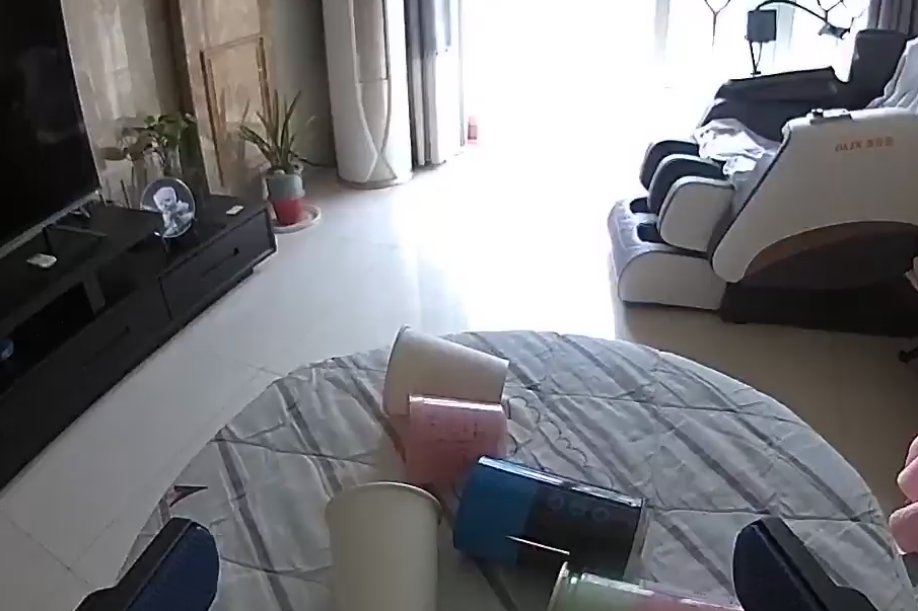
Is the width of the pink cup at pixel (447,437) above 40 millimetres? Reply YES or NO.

YES

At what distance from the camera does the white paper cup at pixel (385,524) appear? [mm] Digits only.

340

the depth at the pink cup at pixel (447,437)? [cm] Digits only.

40.9

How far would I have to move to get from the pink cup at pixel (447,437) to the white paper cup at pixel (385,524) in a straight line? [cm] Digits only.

8.6

